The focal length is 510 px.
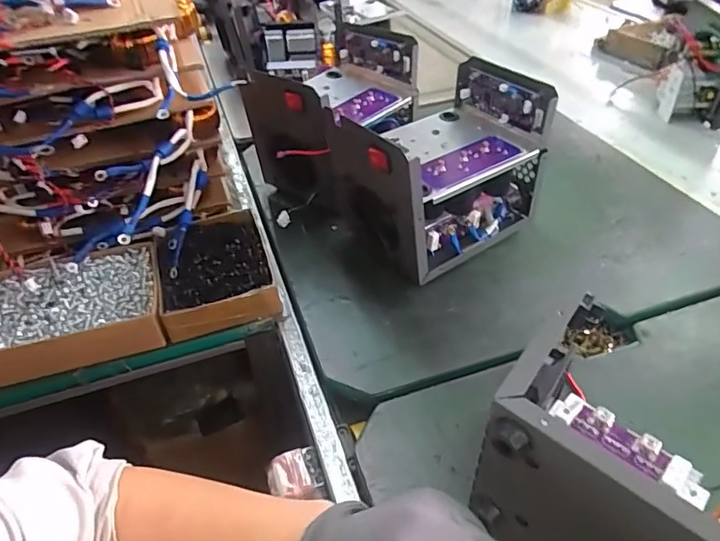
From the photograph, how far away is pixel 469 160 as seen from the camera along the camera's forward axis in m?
0.595

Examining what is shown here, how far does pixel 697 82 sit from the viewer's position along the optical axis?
2.951ft

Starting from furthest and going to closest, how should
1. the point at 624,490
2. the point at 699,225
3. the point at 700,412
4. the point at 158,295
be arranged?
the point at 699,225 → the point at 158,295 → the point at 700,412 → the point at 624,490

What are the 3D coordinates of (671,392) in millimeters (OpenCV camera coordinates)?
(303, 119, 498)

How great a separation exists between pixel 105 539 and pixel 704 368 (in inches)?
22.00

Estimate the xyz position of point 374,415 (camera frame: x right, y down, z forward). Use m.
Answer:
(0.014, 0.141, 0.501)

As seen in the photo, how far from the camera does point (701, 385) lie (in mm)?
504

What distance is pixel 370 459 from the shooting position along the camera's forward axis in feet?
1.524

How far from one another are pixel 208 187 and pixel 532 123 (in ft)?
1.376

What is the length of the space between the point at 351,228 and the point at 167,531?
0.422m

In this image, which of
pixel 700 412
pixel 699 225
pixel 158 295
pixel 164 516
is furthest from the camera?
pixel 699 225

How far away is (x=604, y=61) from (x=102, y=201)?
114.9 cm

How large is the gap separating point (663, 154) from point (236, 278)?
2.663ft

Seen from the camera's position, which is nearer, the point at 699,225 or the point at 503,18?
the point at 699,225

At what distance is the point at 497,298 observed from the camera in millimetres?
612

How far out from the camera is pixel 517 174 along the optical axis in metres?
0.671

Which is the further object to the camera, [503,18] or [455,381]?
[503,18]

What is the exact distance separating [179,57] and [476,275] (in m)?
0.474

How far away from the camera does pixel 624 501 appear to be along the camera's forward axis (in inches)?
11.78

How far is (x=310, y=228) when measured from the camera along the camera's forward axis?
2.426 ft

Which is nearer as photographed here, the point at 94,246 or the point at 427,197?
the point at 427,197

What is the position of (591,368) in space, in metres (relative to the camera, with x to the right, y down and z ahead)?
(0.235, 0.100, 0.521)

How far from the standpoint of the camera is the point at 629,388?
0.502 metres
